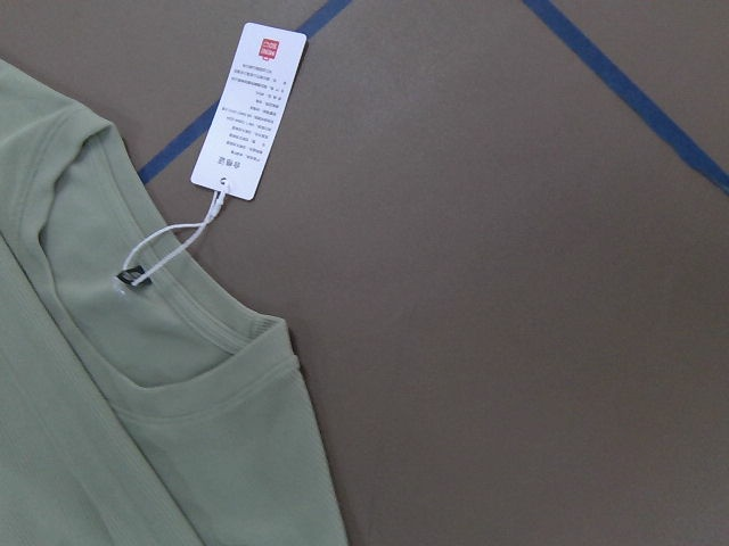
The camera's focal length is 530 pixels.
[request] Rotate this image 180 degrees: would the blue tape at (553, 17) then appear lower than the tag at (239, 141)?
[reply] yes
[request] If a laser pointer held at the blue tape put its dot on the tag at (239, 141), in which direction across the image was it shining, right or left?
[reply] left
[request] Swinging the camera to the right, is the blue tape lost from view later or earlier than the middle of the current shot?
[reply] later
